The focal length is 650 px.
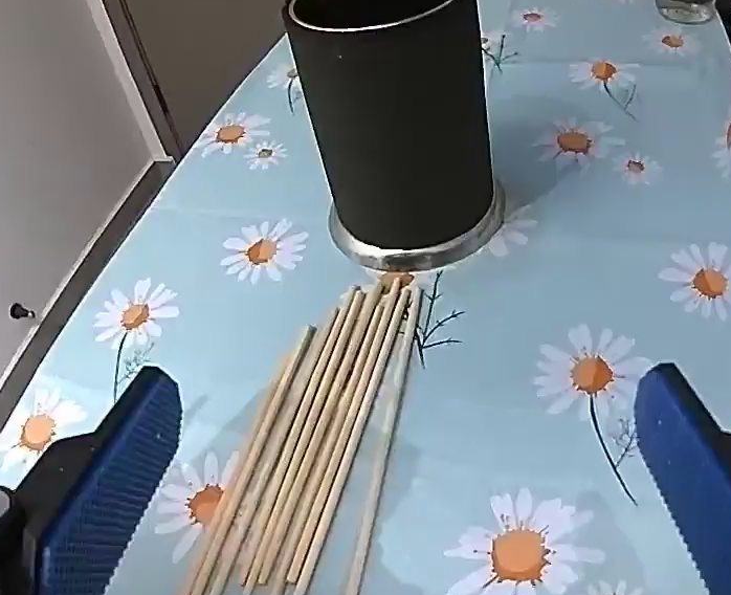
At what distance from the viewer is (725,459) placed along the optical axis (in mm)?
83

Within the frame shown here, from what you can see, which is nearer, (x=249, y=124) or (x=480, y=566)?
(x=480, y=566)

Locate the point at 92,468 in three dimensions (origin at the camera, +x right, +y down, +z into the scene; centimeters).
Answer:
(-4.2, 2.7, 9.1)

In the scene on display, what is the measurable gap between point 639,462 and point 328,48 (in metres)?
0.258

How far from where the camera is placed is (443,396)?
34.1cm

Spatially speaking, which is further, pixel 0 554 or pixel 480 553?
pixel 480 553

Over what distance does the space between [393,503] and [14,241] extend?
5.253 feet

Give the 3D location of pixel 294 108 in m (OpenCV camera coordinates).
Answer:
(-0.065, -0.169, 0.560)

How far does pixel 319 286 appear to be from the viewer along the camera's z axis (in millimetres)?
412

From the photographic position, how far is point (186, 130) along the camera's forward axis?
1961 mm

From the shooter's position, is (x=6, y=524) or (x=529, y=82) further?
(x=529, y=82)

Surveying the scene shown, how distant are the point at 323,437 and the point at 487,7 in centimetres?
50.7

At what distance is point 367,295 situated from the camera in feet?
1.308

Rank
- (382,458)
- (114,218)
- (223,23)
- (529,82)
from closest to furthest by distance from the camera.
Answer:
(382,458)
(529,82)
(223,23)
(114,218)

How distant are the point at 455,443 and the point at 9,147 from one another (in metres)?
1.595

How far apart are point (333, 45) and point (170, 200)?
251 millimetres

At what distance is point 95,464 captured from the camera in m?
0.092

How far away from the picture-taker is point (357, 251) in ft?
1.362

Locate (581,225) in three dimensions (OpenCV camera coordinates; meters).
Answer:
(0.140, -0.045, 0.400)

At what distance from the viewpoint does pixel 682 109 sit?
459 millimetres

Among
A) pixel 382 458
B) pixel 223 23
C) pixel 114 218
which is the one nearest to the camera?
pixel 382 458

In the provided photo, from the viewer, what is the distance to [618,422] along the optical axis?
1.006 feet

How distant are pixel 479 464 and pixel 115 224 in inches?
72.44
